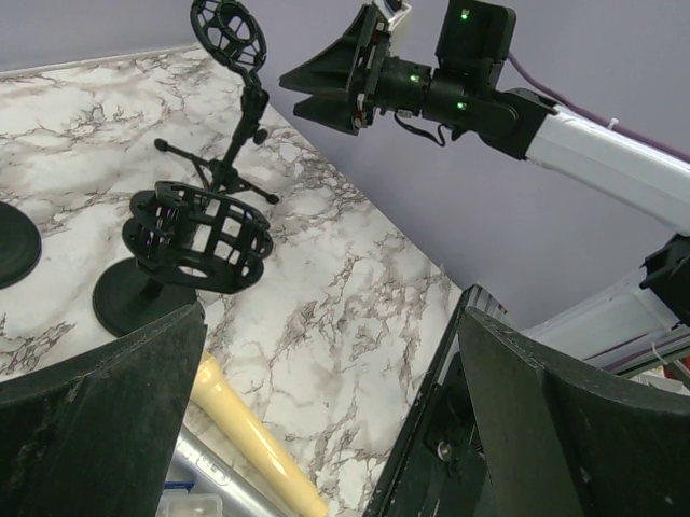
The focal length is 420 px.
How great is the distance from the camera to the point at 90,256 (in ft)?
1.56

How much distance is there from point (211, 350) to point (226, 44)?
0.36m

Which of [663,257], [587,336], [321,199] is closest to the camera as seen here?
[663,257]

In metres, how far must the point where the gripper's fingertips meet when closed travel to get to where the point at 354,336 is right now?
0.49

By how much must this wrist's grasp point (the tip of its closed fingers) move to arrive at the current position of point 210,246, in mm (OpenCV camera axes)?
(-93, -31, 158)

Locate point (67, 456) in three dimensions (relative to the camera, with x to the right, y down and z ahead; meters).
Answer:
(-0.052, 0.036, 0.078)

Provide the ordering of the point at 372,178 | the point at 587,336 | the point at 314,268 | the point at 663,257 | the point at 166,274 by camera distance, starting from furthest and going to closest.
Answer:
1. the point at 372,178
2. the point at 314,268
3. the point at 587,336
4. the point at 663,257
5. the point at 166,274

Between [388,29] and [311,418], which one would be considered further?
[311,418]

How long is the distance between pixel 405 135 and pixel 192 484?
0.66 meters

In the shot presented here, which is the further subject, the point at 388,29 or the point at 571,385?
the point at 388,29

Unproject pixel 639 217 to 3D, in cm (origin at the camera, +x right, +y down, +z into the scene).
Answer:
(48.3, -7.7, 69.1)

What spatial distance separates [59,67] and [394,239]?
600mm

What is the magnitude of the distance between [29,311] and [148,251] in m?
0.23

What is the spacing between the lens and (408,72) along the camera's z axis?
17.57 inches

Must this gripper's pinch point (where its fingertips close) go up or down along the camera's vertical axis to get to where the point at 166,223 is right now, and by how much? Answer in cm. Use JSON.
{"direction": "up", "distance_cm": 4.5}

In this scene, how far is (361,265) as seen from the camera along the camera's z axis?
0.73m

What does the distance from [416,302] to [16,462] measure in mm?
714

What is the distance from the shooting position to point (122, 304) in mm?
452

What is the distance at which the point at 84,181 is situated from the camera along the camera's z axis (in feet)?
1.72

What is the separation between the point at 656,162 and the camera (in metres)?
0.39

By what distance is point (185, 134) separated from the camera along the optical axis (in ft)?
2.19

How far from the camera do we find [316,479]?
1.576ft

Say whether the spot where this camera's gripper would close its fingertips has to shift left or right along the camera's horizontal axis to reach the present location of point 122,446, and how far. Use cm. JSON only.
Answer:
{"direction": "left", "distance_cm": 4.6}

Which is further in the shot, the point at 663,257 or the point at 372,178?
the point at 372,178

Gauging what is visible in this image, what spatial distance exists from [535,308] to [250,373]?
0.61 meters

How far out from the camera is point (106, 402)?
3.54 inches

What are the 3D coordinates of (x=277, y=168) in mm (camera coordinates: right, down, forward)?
(-124, -168, 747)
